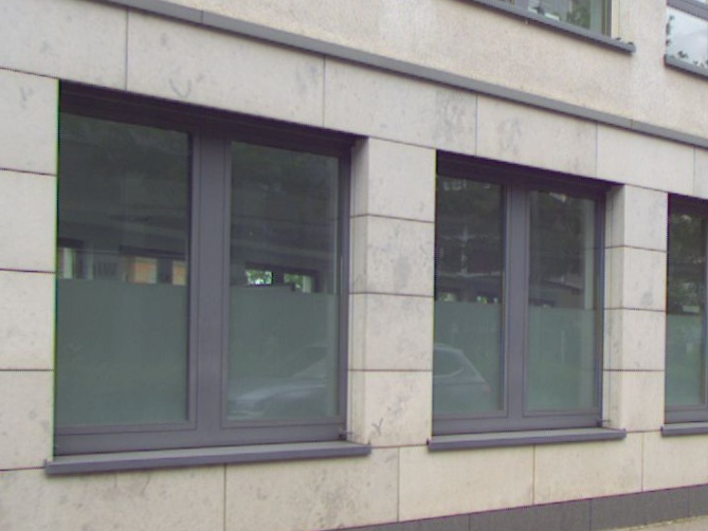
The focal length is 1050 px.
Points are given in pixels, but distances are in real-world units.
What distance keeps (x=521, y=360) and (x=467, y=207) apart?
4060 mm

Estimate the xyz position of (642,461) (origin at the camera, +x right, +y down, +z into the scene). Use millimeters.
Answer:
(2444, 1589, 8631)

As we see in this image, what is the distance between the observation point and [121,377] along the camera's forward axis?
6159mm

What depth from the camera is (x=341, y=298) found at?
707 centimetres

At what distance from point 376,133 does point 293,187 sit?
3.73m

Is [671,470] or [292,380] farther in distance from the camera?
[671,470]

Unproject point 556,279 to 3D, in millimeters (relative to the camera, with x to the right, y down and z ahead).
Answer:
(1635, 116, 8386)

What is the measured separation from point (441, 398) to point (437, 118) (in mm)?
1917

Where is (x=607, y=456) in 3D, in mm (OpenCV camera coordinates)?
(2083, 1498, 8383)

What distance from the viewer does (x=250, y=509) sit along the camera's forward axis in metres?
6.32

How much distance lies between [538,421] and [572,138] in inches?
85.5

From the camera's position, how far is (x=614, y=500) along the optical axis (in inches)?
329

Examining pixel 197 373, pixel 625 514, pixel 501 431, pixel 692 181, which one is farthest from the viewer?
pixel 692 181

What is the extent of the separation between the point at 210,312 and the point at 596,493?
365cm

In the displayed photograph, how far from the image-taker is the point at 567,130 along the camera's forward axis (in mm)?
8222

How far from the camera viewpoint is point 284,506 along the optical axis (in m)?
6.49

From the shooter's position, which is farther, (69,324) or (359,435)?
(359,435)

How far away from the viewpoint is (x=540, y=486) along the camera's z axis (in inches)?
310

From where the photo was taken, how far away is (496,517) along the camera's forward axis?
296 inches

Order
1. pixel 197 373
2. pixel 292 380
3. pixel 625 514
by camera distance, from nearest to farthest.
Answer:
pixel 197 373, pixel 292 380, pixel 625 514

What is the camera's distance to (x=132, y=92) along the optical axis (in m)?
6.20

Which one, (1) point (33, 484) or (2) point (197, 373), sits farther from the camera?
(2) point (197, 373)

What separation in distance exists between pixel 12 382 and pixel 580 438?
4482mm
